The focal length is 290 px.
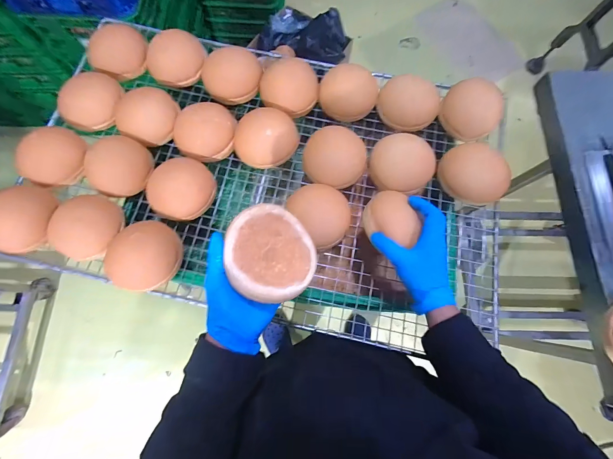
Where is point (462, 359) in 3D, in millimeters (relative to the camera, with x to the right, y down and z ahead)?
(206, 172, 378)

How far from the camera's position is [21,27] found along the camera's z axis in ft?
3.174

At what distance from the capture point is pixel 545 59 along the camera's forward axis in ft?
5.208

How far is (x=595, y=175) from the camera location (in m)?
0.460

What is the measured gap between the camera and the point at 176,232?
504 mm

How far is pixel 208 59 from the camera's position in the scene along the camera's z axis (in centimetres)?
57.7

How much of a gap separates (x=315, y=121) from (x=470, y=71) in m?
1.597

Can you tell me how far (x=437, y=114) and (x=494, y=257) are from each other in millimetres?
280

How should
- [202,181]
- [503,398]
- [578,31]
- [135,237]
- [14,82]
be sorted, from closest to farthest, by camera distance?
[503,398] → [135,237] → [202,181] → [14,82] → [578,31]

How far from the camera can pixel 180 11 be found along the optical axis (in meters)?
1.199

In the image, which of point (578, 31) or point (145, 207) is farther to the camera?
point (578, 31)

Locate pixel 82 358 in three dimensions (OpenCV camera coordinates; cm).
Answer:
(-104.2, 59.9, 132.8)

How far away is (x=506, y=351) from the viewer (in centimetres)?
111.6

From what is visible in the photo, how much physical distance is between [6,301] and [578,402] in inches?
83.57

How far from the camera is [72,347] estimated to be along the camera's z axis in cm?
127.6

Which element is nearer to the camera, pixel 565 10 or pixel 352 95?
pixel 352 95

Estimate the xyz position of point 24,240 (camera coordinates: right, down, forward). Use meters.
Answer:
(-0.497, 0.020, 0.503)

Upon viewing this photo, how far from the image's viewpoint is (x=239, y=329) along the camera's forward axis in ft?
1.147

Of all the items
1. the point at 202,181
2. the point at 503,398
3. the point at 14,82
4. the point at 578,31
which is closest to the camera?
the point at 503,398

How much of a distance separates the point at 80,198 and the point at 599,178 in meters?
0.852

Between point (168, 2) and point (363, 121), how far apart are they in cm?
106.2

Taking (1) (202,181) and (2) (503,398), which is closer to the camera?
(2) (503,398)

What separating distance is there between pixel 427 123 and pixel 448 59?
1.533 metres
